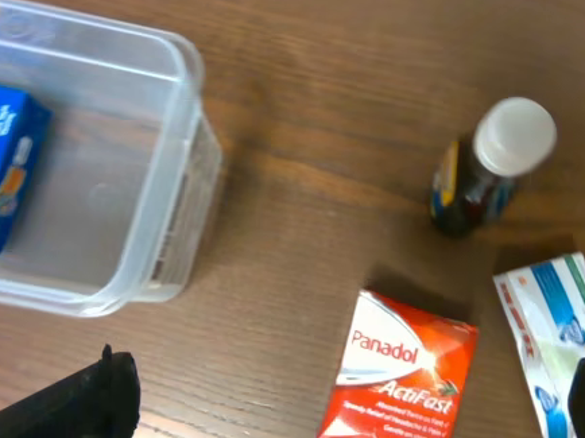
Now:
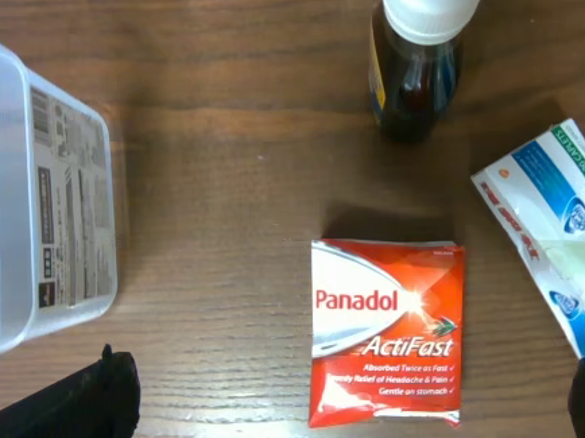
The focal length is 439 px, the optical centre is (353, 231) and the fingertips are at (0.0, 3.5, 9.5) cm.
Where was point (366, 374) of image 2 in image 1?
[377, 409]
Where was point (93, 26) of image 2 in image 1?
[233, 78]
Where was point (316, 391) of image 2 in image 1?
[330, 413]
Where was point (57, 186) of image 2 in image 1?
[186, 192]
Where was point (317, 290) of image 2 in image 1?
[355, 330]
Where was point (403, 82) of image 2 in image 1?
[467, 193]
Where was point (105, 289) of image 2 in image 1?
[181, 280]
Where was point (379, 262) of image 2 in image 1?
[410, 321]
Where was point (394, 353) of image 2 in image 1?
[403, 399]
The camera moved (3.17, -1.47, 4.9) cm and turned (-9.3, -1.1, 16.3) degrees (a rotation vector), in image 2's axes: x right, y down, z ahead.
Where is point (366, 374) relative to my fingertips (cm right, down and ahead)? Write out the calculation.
Same point in image 1: (377, 409)
Lens distortion: small
Corrected for the turn = (377, 409) rotated by (9.3, 1.1, -16.3) degrees = (421, 318)
Disparity in y = 318 − 374 = -56 px
Pixels from centre = 318 − 231 = 87 px
Depth = (focal length × move down − pixels from centre × move ahead) / disparity = (439 × (-1.47) − 87 × 4.9) / (-56) = (-645.33 − 426.3) / (-56) = -1071.63 / (-56) = 19.1 cm
Right of the camera = (x − centre x) × depth / focal length = (366 − 353) × 19.1 / 439 = 0.6 cm
Down from the camera = (y − centre y) × depth / focal length = (374 − 231) × 19.1 / 439 = 6.2 cm
From the fingertips = (right, down, depth) − fingertips = (0.6, 6.2, 19.1) − (0.0, 3.5, 9.5) = (0.6, 2.7, 9.6) cm
Between the fingers? no
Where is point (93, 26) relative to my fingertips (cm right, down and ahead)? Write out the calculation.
Same point in image 1: (233, 78)
Lens distortion: small
Corrected for the turn = (233, 78) rotated by (9.3, 1.1, -16.3) degrees = (184, 37)
Disparity in x = 184 − 93 = 91 px
Pixels from centre = 184 − 353 = -169 px
Depth = (focal length × move right − pixels from centre × move ahead) / disparity = (439 × 3.17 − (-169) × 4.9) / 91 = (1391.63 − (-828.1)) / 91 = 2219.73 / 91 = 24.4 cm
Right of the camera ≈ -14.6 cm
Down from the camera ≈ -11.6 cm
From the fingertips = (right, down, depth) − fingertips = (-14.6, -11.6, 24.4) − (0.0, 3.5, 9.5) = (-14.6, -15.1, 14.9) cm
Between the fingers? no
